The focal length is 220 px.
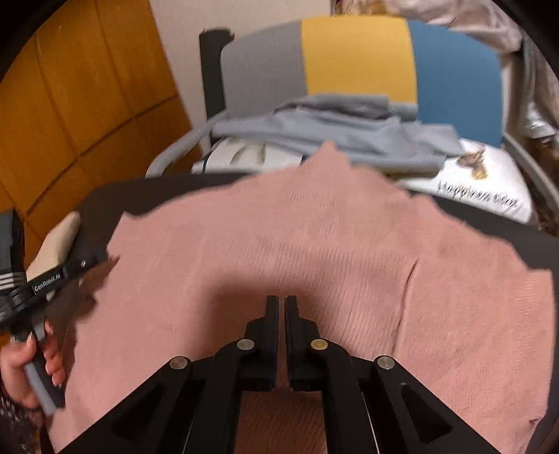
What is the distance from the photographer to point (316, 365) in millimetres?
69

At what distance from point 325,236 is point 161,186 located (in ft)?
1.22

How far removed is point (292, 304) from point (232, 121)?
0.79 metres

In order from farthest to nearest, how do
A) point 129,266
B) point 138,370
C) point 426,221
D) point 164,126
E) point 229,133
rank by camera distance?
point 164,126
point 229,133
point 129,266
point 426,221
point 138,370

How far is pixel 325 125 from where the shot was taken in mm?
514

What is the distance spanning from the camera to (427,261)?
14.6 centimetres

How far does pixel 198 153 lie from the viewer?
134.5 cm

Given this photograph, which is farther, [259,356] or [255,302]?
[255,302]

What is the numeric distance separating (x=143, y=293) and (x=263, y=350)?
6.54 inches

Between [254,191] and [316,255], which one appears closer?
[316,255]

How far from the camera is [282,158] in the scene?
20.93 inches

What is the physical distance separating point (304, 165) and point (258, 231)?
11.1cm

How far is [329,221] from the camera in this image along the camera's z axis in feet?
0.65

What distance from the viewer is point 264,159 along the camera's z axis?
54.6cm

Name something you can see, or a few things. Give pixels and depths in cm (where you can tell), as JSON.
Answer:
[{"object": "chair", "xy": [356, 56]}, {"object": "pink knit garment", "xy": [314, 238], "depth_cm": 18.5}, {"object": "white printed cushion", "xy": [481, 188]}, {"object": "black table", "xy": [104, 202], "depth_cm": 45.8}]

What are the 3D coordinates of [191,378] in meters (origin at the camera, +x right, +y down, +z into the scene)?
(-0.031, 0.047, 0.061)

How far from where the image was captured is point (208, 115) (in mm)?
890

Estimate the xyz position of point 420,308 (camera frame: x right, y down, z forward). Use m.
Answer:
(0.100, 0.045, 0.124)
